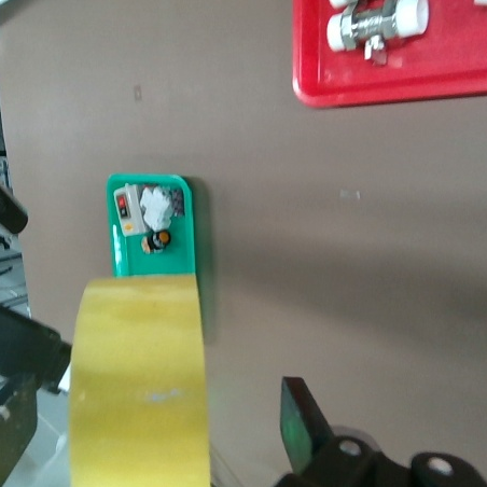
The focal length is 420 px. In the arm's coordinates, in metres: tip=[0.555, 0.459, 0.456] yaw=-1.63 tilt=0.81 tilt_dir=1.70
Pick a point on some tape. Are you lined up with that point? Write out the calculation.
Tape: at (138, 384)
Spot straight below the gripper: (162, 386)
Offset right in the image ≈ -0.004 m
Offset up in the image ≈ 0.004 m
Image right, in the arm's axes = (cos(yaw), sin(yaw)) = (cos(-1.63), sin(-1.63)) = (-0.059, -0.998)
Image up, in the arm's axes = (-sin(yaw), cos(yaw)) = (0.998, -0.059)
Move = offset right × image right + offset up × image up = -0.004 × (-0.059, -0.998) + 0.004 × (0.998, -0.059) = (0.004, 0.004) m
New position = tip + move = (0.555, 0.459) + (0.004, 0.004) = (0.559, 0.463) m
Distance to move = √(0.004² + 0.004²) = 0.006 m
Lined up (within 0.02 m)? 0.006 < 0.02, so yes
